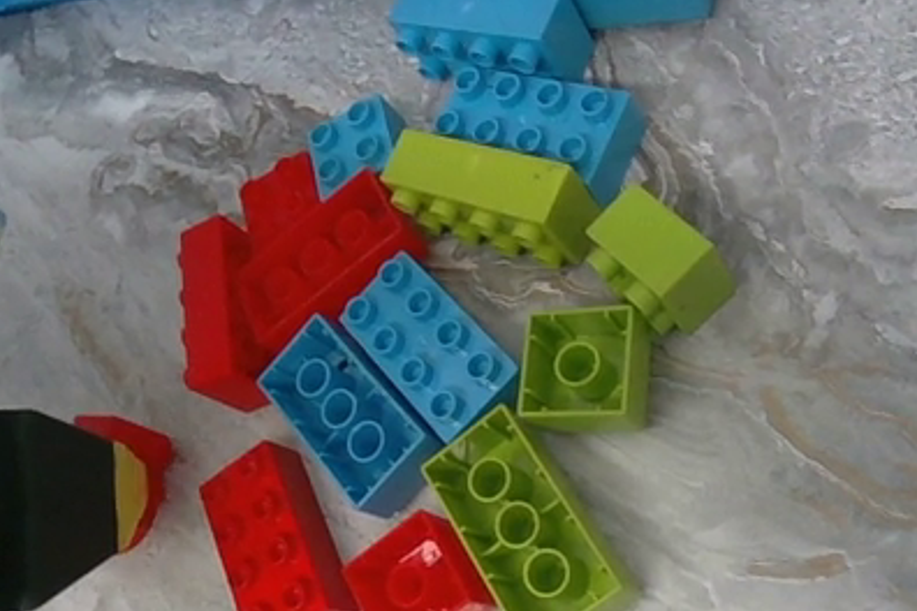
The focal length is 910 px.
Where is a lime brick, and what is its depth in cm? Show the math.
Position in the image: (654, 258)
Edge pixels: (606, 211), (709, 314)
Size in the image = √((709 - 606)² + (314 - 211)²) = 146 px
Real size ≈ 4.1 cm
Distance = focal length · real size / size in the image = 910 · 4.1 / 146 = 25.6 cm
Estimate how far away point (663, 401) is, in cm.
26.1
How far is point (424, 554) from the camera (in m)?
0.261
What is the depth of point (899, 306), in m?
0.238
